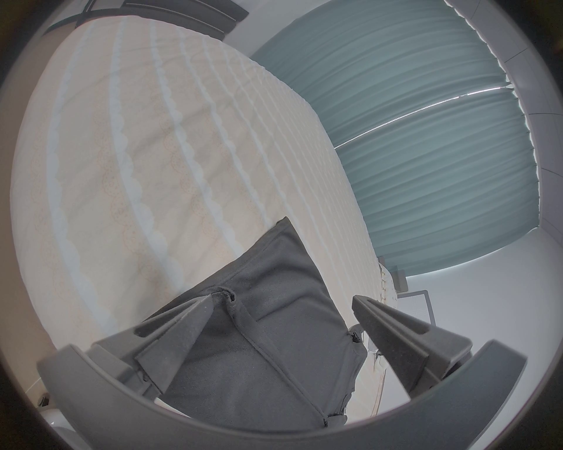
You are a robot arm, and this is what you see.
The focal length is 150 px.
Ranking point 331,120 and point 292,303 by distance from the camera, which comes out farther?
Point 331,120

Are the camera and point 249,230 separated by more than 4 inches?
Yes

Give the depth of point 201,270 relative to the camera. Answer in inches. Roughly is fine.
6 inches

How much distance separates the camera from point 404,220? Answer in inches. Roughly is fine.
52 inches

